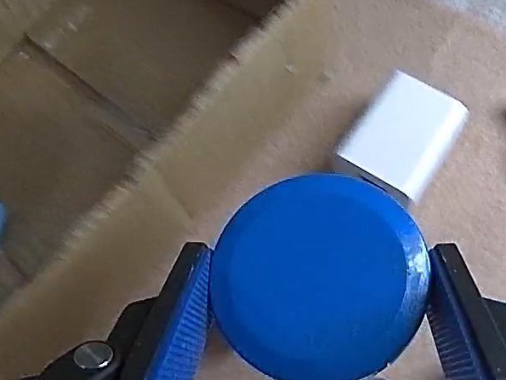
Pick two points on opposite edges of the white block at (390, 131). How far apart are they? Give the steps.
Physical size ~ 3.6 cm
Endpoints: (362, 114), (441, 164)
Size in the image = sqrt((441 - 362)**2 + (164 - 114)**2) = 93 px
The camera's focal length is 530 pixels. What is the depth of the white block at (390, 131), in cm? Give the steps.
Depth = focal length * physical size / size in the image = 530 * 3.6 / 93 = 20.5 cm
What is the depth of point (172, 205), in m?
0.173
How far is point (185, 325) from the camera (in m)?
0.089
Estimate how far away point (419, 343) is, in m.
0.178
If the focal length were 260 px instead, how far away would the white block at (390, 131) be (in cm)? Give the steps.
Depth = focal length * physical size / size in the image = 260 * 3.6 / 93 = 10.1 cm
